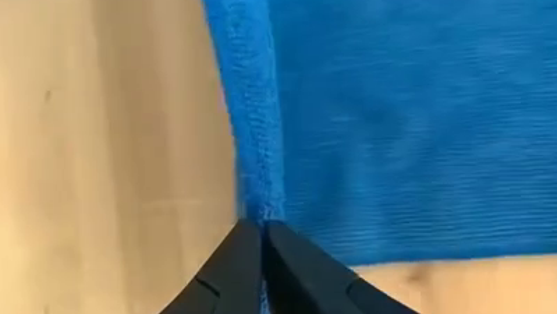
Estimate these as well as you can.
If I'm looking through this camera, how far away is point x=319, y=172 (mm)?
170
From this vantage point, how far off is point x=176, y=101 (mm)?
183
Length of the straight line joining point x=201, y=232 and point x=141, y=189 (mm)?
30
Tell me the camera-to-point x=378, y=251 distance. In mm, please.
165
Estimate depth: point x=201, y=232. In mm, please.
174
